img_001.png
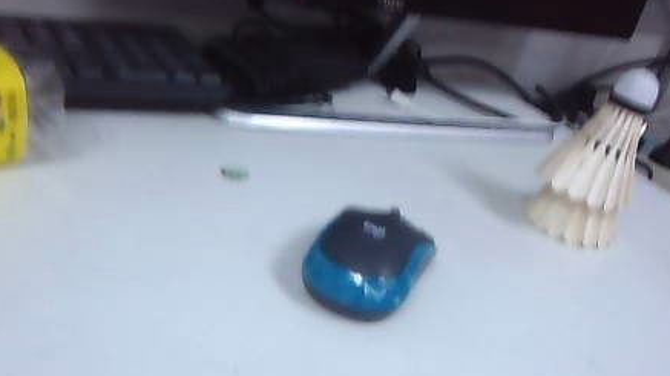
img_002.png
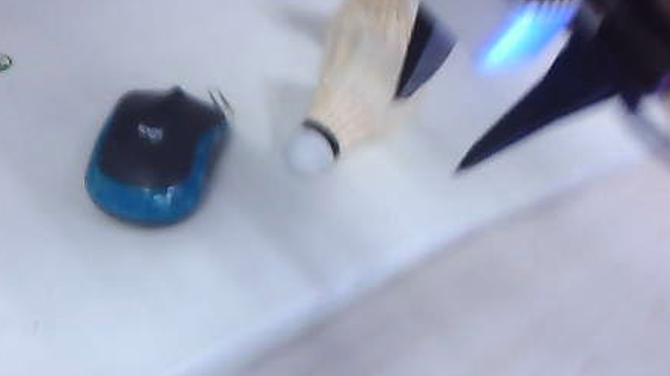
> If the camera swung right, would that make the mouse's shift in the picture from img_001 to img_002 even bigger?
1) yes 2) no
1
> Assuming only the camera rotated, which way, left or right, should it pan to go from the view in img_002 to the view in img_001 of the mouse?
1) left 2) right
1
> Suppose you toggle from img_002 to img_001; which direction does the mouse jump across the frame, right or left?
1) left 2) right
2
